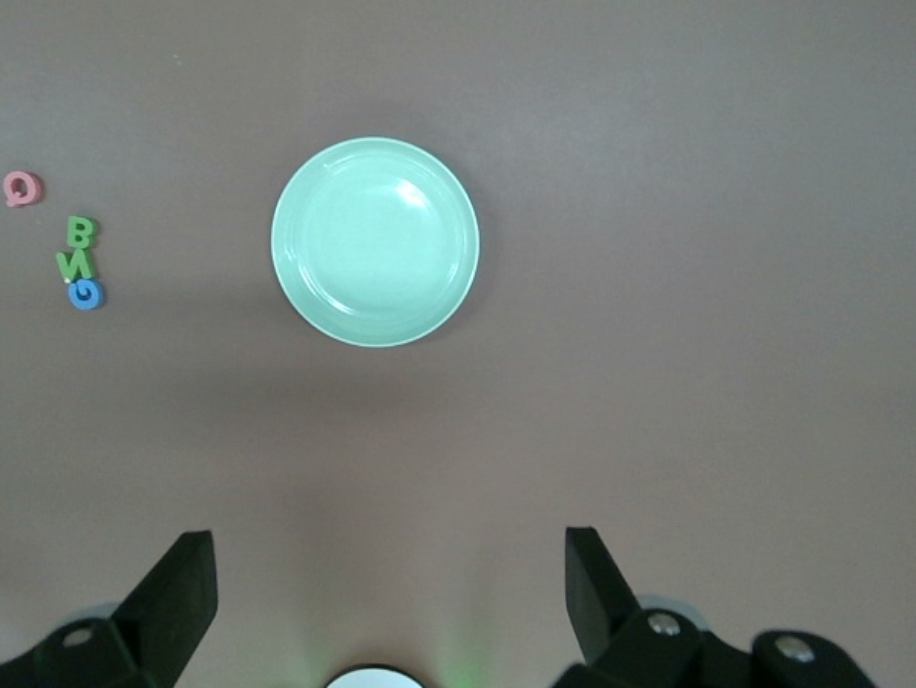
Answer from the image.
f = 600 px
[INFO] lateral correction for the mint green plate located at x=376, y=242: left
[INFO] the mint green plate located at x=376, y=242 depth (from camera): 58.5 centimetres
[INFO] the mint green plate located at x=376, y=242 above/below tool axis (wrist cam): up 8.9 centimetres
